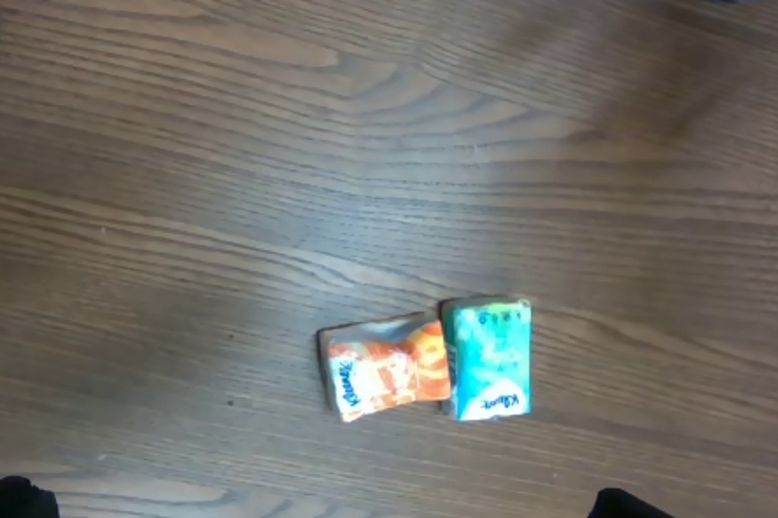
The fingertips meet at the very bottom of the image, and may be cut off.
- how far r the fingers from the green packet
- ~0.276 metres
